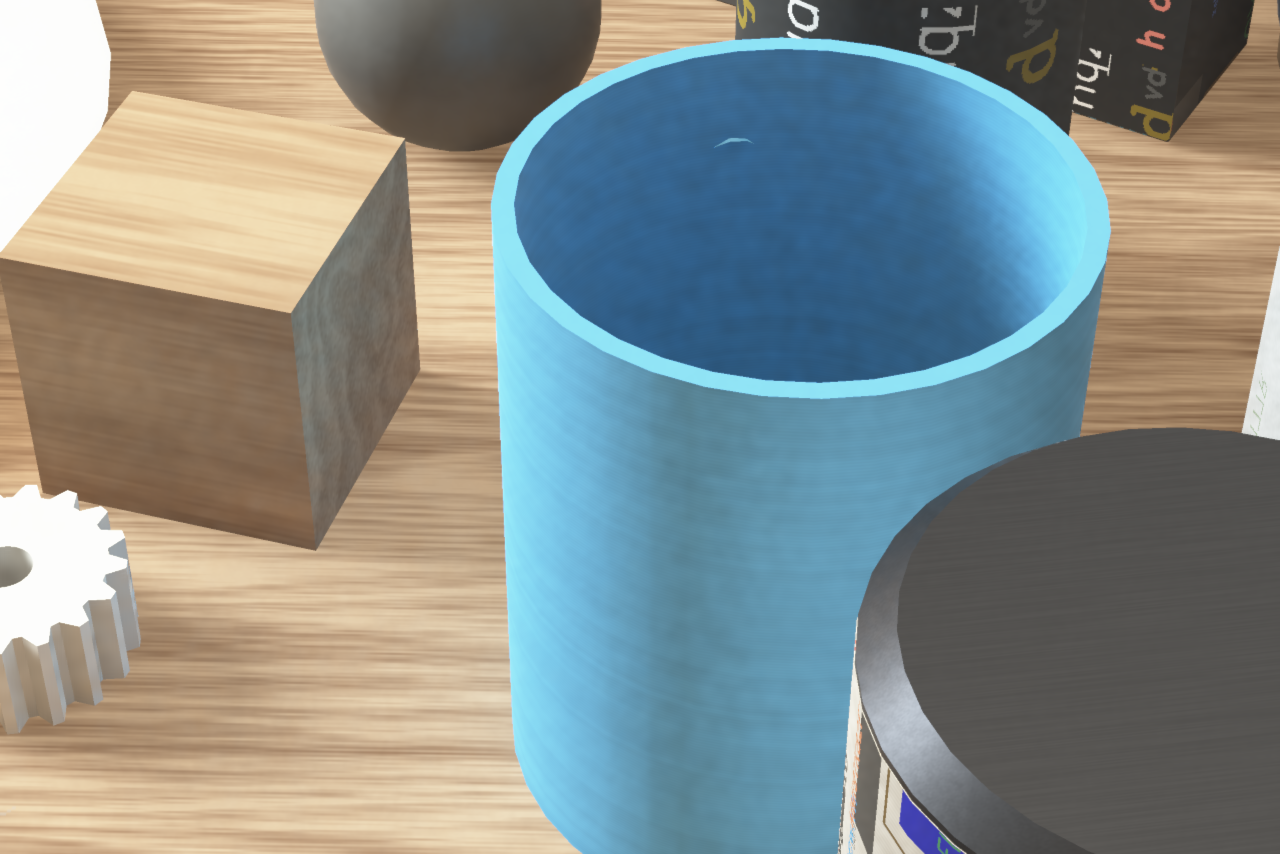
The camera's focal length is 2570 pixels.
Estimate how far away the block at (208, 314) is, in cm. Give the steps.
Real span ≈ 7.1 cm
Opposite edges: (173, 520), (244, 110)
Span in the image = √((244 − 173)² + (520 − 110)²) = 416 px
Depth = focal length × real span / span in the image = 2570 × 7.1 / 416 = 43.9 cm
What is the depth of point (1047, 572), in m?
0.268
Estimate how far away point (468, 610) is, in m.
0.420
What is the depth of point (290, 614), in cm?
42.0
